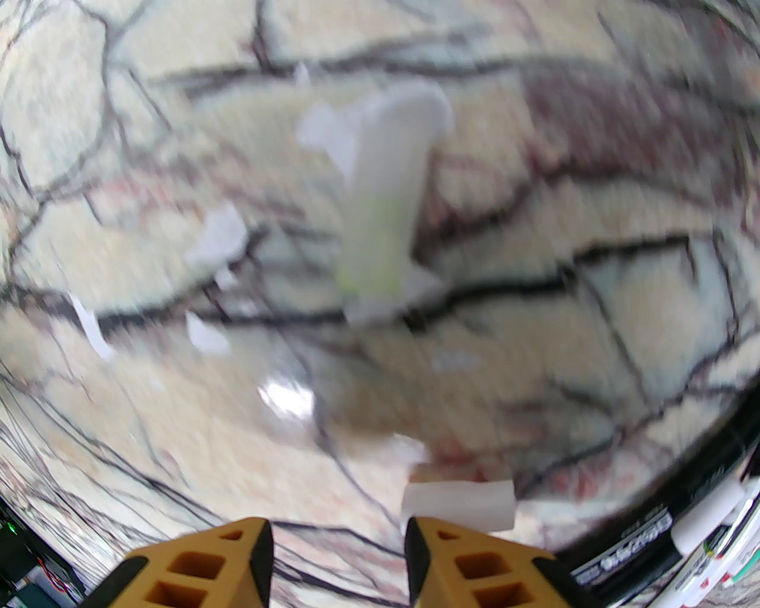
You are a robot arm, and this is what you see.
[INFO] required lateral move for the stubby white cylinder at (457,503): right
[INFO] gripper line to the stubby white cylinder at (457,503), vertical (wrist cam): 0.4 centimetres down
